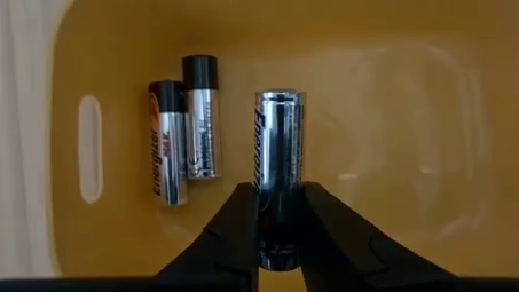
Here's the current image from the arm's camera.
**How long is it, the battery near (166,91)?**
4.9 centimeters

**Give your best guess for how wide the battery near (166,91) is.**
1.3 centimeters

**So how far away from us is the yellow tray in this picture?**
14.7 centimeters

